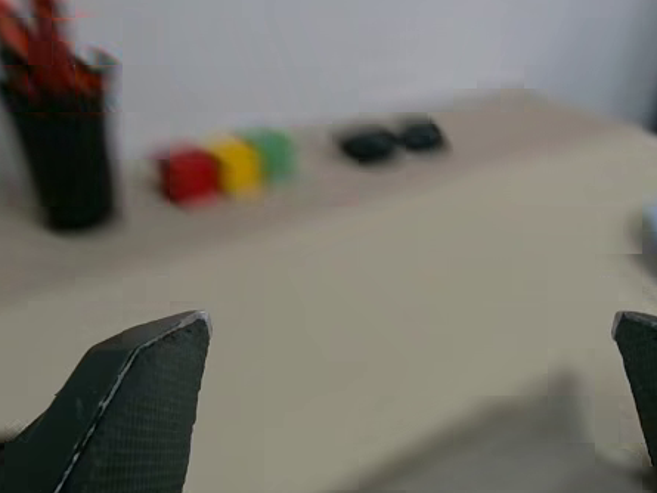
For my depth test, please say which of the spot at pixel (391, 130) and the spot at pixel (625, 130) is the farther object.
spot at pixel (625, 130)
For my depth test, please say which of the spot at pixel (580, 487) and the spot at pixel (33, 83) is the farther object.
spot at pixel (33, 83)
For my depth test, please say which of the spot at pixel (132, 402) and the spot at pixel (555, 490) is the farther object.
spot at pixel (555, 490)
